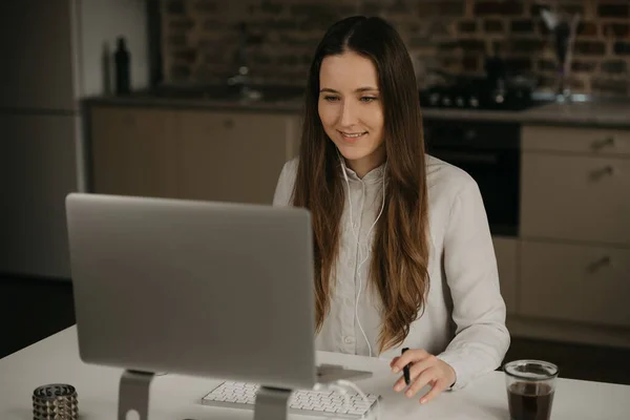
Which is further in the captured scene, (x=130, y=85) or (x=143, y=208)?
(x=130, y=85)

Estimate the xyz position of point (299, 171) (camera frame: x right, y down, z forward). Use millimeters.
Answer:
(-33, -82, 2246)

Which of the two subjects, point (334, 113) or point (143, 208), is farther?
point (334, 113)

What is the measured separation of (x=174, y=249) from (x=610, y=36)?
11.0 feet

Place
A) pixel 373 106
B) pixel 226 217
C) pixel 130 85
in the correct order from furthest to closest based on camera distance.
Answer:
pixel 130 85 → pixel 373 106 → pixel 226 217

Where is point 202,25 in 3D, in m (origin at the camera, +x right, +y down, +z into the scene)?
(-0.55, -0.90, 5.14)

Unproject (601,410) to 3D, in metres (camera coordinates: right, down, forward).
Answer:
(0.47, 0.33, 1.71)

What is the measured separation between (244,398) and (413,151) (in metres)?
0.65

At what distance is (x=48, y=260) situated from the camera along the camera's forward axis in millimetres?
4961

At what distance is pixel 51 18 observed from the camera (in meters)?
4.68

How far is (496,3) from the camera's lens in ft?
14.9

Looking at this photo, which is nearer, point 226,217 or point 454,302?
point 226,217

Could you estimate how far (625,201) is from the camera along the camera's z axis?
12.8 feet

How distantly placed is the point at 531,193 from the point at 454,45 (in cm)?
93

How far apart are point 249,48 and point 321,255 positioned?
3012 mm

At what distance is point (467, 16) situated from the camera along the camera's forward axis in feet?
15.1

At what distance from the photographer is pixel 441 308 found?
218cm

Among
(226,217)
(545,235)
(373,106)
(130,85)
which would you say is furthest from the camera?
(130,85)

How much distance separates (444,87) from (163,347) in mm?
3051

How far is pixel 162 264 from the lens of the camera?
1.46 meters

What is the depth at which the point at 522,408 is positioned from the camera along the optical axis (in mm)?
1638

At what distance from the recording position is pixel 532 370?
1685mm

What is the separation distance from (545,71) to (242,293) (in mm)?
3372
